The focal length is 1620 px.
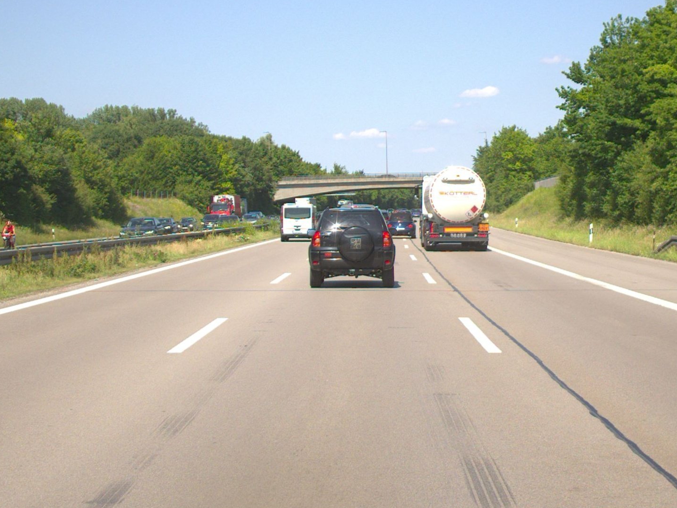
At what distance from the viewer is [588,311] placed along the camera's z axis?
2499cm

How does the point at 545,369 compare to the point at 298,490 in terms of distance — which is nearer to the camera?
the point at 298,490

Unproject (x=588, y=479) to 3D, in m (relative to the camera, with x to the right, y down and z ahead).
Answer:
(1.45, 1.30, 9.37)

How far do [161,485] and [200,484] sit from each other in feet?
0.74

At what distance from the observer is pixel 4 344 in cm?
1898

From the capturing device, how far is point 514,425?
1176cm

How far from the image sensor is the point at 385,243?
31.7 m

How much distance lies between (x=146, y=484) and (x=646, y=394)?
19.6 feet

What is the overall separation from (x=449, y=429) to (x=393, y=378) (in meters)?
3.81

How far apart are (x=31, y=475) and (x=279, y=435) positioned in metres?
2.11

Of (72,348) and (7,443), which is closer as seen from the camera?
(7,443)

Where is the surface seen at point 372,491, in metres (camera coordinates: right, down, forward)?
(0.19, 1.30, 8.93)

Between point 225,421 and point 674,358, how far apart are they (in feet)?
22.1

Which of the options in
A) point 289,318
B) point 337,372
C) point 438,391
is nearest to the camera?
point 438,391

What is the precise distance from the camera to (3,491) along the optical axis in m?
8.95

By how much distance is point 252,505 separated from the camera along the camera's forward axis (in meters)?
8.55

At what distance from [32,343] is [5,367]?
10.1 feet

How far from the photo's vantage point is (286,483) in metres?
9.29

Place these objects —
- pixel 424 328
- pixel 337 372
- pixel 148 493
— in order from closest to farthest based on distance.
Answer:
pixel 148 493 → pixel 337 372 → pixel 424 328

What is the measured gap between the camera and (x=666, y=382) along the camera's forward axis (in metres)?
14.8

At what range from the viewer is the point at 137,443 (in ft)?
35.4

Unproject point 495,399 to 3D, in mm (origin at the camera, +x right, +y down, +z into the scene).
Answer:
(1302, 1200, 13390)
